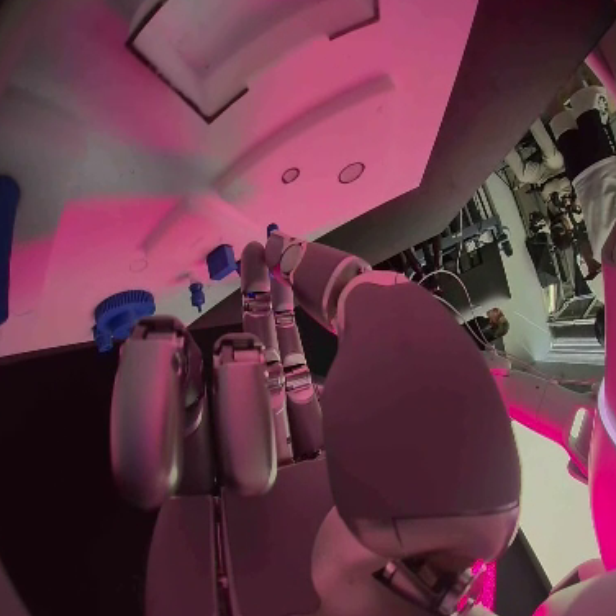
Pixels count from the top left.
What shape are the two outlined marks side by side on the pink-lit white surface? Round.
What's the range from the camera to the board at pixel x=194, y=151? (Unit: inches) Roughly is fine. 4 inches
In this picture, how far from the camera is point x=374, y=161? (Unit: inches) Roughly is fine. 6 inches
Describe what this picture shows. A robotic hand reaches toward small blue parts on a white surface lit in pink, with a cluttered room in the background.
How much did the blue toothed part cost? Can't tell from the photo.
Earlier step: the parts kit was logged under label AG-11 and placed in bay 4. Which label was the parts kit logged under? The parts kit was logged under label AG-11.
